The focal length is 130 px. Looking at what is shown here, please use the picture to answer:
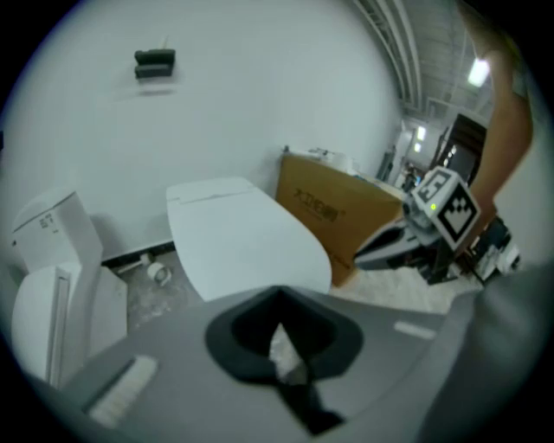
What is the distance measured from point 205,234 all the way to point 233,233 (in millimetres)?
75

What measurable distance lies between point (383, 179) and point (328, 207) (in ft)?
10.320

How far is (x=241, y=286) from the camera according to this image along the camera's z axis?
23.6 cm

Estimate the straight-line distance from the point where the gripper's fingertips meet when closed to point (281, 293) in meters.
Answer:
0.013

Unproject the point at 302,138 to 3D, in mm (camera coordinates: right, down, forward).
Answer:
(191, -658, 913)

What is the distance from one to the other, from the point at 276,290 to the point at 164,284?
84.8 centimetres

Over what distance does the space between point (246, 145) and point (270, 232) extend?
24.13 inches

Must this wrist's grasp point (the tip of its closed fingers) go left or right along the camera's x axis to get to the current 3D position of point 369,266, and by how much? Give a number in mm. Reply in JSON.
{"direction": "right", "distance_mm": 131}

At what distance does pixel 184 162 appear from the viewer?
553mm

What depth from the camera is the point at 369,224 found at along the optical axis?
0.543 metres

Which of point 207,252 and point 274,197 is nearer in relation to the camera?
point 207,252

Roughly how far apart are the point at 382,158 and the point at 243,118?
3293 millimetres

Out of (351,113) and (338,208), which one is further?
(351,113)

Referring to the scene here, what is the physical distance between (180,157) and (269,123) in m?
0.558

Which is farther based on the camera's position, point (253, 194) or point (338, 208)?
point (338, 208)

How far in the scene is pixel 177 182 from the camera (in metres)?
0.582

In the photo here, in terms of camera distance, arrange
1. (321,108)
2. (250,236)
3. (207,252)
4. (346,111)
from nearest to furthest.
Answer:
(207,252) < (250,236) < (321,108) < (346,111)

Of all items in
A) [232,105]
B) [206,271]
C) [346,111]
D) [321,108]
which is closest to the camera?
[206,271]

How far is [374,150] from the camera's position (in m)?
1.858

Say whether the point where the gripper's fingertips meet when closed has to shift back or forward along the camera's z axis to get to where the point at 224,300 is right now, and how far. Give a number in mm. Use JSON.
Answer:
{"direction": "back", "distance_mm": 35}

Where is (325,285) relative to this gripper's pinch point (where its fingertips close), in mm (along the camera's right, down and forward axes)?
(100, 89, 159)

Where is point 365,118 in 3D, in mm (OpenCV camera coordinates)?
(1128, -1349, 1223)

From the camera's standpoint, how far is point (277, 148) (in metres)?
0.840

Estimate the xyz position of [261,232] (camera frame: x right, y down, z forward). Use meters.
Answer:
(-0.047, 0.029, 0.376)

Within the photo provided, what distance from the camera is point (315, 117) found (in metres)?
0.854

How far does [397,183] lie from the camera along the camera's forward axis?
2.843 meters

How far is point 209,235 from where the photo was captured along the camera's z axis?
1.052ft
